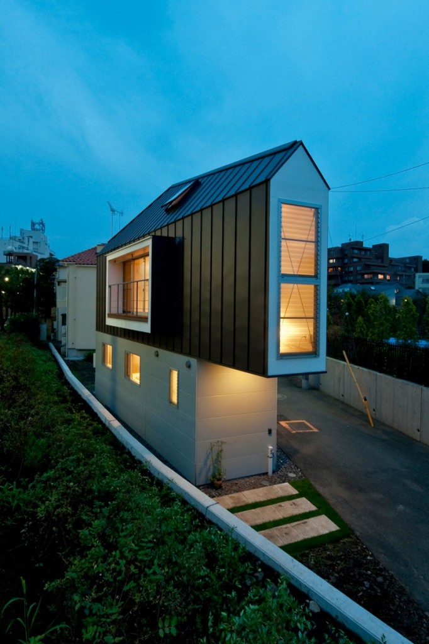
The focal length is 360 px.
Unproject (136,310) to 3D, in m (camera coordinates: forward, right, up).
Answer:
(10.29, -2.21, 0.33)

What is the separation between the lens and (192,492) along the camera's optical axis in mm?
4785

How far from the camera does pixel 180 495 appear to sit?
4727mm

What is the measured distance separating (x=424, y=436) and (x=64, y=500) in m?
9.51

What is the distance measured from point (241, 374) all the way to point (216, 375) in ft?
1.72

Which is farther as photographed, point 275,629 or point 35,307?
point 35,307

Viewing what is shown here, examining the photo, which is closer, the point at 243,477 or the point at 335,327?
the point at 243,477

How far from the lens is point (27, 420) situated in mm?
5340

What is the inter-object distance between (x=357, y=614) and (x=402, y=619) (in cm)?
162

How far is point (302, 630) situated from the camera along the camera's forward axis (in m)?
2.33

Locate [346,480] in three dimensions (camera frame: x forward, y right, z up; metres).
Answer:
(7.55, 2.74, -3.29)

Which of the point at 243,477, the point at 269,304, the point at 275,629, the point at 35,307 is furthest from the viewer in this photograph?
the point at 35,307

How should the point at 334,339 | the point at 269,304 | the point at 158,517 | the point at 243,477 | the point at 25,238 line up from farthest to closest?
the point at 25,238 → the point at 334,339 → the point at 243,477 → the point at 269,304 → the point at 158,517

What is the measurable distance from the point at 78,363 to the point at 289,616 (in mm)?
20372

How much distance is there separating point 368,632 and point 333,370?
40.0 feet

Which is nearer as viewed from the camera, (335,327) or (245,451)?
(245,451)

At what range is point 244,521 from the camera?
19.9 ft

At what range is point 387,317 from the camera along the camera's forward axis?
21719 millimetres

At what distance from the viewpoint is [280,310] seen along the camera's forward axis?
592 centimetres

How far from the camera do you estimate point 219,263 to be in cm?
682

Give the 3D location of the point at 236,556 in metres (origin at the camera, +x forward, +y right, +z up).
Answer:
(3.14, 0.19, -2.02)

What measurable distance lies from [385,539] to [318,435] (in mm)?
4633

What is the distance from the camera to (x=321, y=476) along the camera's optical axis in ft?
25.4
